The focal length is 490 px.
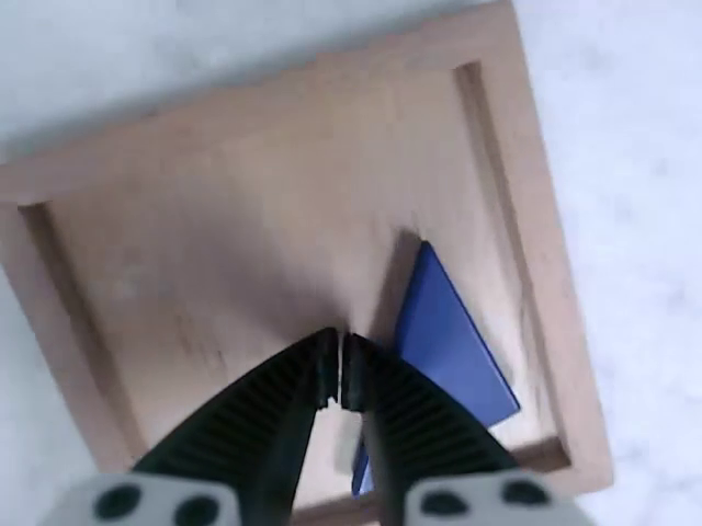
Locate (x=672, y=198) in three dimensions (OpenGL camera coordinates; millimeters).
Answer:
(80, 17, -128)

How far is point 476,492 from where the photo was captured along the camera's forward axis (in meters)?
0.07

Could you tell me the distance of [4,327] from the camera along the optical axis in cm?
11.9

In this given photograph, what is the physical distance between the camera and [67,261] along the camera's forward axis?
0.12 meters

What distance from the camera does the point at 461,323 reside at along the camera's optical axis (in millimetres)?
128

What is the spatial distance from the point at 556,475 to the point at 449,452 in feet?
0.24

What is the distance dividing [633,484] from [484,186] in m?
0.10

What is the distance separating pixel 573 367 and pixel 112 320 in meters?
0.12

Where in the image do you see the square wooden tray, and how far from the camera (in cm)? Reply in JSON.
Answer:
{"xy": [275, 186], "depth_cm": 12.0}

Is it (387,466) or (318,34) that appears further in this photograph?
(318,34)

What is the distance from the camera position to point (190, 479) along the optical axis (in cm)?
7.6

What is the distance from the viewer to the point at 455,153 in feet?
0.40

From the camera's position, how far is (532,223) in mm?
121

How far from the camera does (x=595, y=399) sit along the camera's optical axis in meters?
0.13

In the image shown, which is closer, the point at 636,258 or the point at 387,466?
the point at 387,466

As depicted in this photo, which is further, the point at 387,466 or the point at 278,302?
the point at 278,302

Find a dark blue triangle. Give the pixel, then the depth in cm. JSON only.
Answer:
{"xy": [449, 351], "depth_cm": 12.9}

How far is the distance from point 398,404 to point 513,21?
0.09m

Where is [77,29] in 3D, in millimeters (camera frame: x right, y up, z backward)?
(-64, 52, -110)
